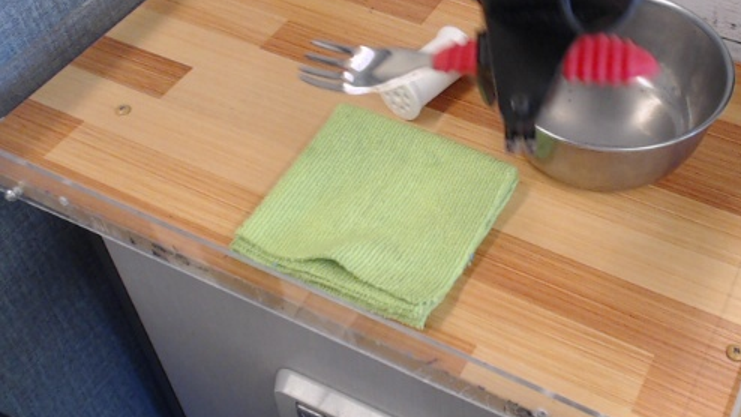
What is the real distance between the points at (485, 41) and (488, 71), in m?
0.010
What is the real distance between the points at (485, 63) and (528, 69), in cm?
2.2
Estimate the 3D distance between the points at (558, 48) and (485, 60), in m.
0.028
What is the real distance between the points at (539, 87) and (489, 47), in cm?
3.0
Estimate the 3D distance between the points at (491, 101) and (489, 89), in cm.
1.5
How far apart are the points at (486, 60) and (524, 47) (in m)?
0.019
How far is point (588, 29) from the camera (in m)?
0.280
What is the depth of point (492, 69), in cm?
29.4
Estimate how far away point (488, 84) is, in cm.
30.5
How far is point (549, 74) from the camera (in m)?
0.275
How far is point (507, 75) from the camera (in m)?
0.276
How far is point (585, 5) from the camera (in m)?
0.277
